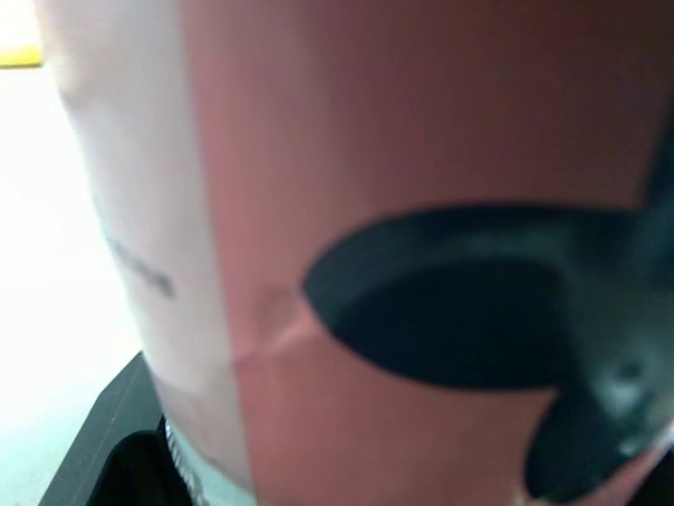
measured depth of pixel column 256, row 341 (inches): 2
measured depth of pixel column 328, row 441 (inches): 2
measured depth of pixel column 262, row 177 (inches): 2
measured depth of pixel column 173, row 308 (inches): 2
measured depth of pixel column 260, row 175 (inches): 2
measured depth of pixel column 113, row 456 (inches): 2
